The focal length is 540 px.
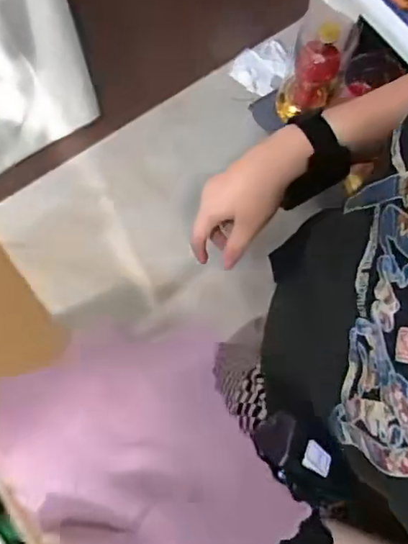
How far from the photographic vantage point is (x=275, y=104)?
1.341m

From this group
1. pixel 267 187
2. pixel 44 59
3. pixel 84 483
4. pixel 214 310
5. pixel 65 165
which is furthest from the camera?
pixel 65 165

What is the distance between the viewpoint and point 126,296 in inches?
56.81

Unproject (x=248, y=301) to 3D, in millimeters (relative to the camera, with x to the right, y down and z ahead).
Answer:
(103, 66, 1281)

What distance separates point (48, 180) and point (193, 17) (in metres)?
0.653

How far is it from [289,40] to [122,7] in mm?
481

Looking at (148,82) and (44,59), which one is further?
(148,82)

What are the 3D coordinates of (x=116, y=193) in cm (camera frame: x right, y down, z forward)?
(-24.6, -22.2, 148.5)

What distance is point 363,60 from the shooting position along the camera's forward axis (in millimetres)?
1080

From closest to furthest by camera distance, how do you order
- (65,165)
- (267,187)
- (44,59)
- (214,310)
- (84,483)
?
(84,483) → (267,187) → (44,59) → (214,310) → (65,165)

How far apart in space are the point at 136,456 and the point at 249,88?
1.382 m

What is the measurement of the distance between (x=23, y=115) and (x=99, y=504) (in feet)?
3.558

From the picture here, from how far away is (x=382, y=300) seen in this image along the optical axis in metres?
0.299

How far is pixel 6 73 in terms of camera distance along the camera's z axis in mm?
1084

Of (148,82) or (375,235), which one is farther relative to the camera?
(148,82)

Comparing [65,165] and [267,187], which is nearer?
[267,187]

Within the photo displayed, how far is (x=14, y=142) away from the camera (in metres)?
1.239

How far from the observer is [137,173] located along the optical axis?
1506 mm

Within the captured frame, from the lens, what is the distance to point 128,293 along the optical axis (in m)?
1.448

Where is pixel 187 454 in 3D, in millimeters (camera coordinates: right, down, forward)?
(-10, 106, 331)

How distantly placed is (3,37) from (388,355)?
1.017 meters

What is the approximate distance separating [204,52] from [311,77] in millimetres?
467

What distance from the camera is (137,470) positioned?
0.314 meters
